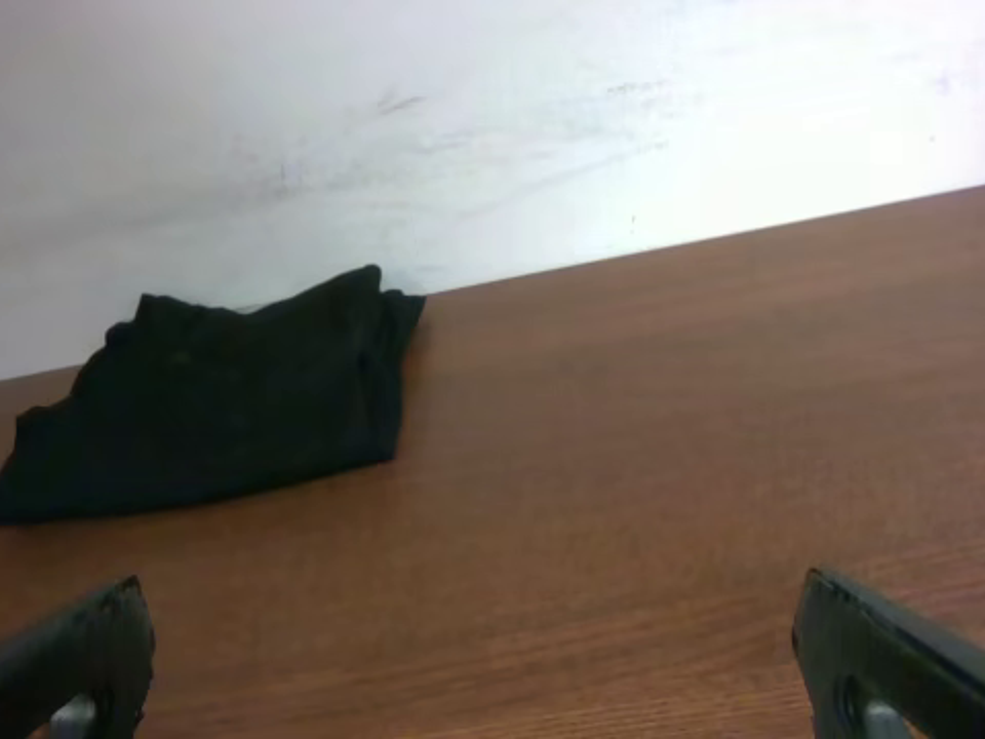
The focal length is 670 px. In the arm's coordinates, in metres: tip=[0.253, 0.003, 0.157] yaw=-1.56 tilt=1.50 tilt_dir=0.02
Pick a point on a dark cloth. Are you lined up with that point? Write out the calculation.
Dark cloth: pixel (226, 403)
Going straight down, the gripper lands: below the image
Gap right in the image ~ -0.218 m
Gap up in the image ~ 0.346 m
Image right, in the arm's axes = (cos(yaw), sin(yaw)) = (cos(-1.56), sin(-1.56)) = (0.011, -1.000)
Image up, in the arm's axes = (-sin(yaw), cos(yaw)) = (1.000, 0.011)
Move = gap right * image right + gap up * image up = -0.218 * (0.011, -1.000) + 0.346 * (1.000, 0.011) = (0.344, 0.222) m
Target = tip + move = (0.253, 0.003) + (0.344, 0.222) = (0.597, 0.225) m
Distance to move = sqrt(0.344**2 + 0.222**2) = 0.409 m
Lined up (within 0.02 m)? 0.409 >= 0.02, so no
